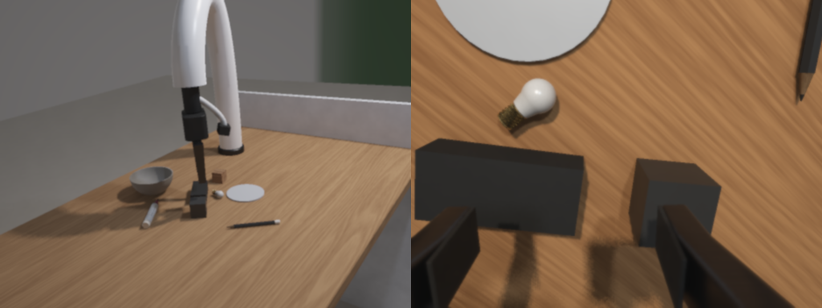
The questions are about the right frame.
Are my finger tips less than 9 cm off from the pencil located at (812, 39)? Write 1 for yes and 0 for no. 0
